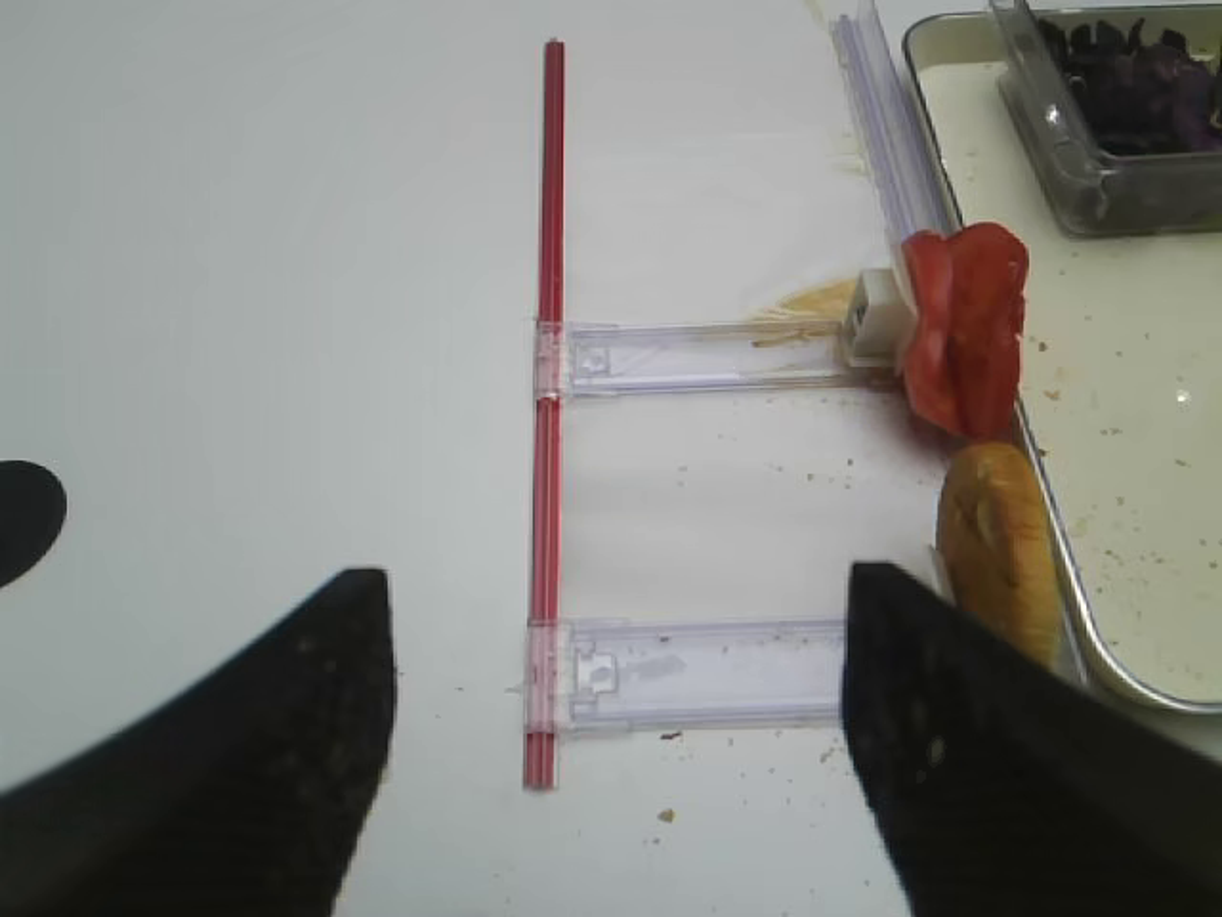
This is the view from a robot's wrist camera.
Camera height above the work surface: 13 inches
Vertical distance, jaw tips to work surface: 8 inches
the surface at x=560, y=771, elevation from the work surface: 0 inches
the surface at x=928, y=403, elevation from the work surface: 1 inch
